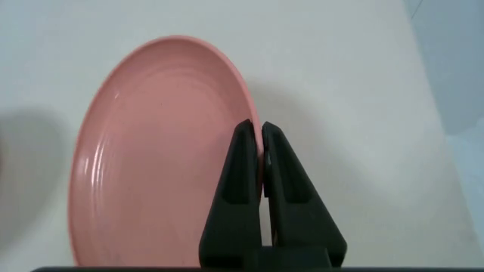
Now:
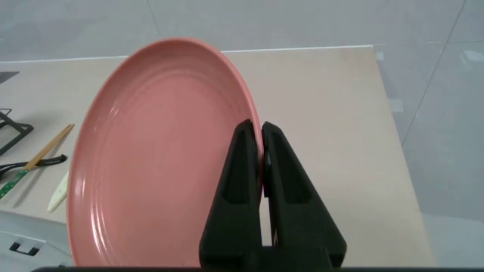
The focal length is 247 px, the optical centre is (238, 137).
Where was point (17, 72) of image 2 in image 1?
out of view
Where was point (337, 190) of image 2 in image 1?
hidden
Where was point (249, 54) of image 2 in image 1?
out of view
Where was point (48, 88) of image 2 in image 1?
out of view
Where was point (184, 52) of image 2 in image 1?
moved
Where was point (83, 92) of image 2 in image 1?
out of view
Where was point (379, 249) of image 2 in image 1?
out of view
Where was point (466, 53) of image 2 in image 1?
out of view
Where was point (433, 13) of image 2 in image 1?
out of view
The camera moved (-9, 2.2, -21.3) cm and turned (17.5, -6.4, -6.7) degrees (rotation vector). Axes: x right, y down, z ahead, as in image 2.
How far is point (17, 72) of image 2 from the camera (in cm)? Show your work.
Match in image 1: out of view, so can't triangulate
Depth ≈ 96.7 cm
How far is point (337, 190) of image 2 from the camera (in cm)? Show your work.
Match in image 1: hidden, so can't triangulate
Depth ≈ 34.7 cm
